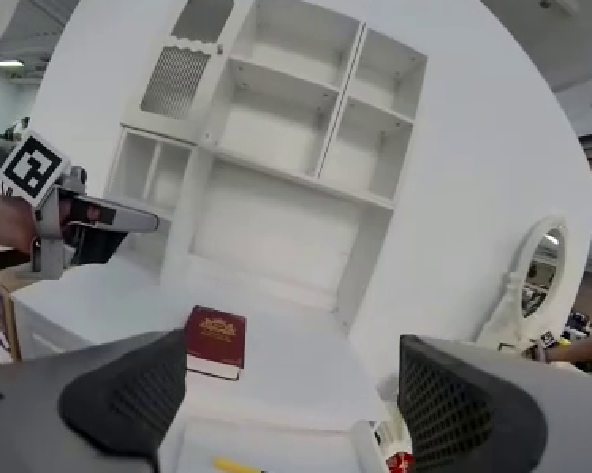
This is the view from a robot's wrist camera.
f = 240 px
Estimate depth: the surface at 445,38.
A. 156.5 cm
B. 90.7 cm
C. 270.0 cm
B. 90.7 cm
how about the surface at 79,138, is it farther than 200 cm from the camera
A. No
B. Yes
A. No
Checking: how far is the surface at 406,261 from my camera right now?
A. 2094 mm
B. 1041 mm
B. 1041 mm
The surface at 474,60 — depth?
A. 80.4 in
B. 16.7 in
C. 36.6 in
C. 36.6 in
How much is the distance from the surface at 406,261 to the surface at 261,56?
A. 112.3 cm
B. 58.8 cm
A. 112.3 cm
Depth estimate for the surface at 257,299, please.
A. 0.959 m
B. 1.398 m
A. 0.959 m
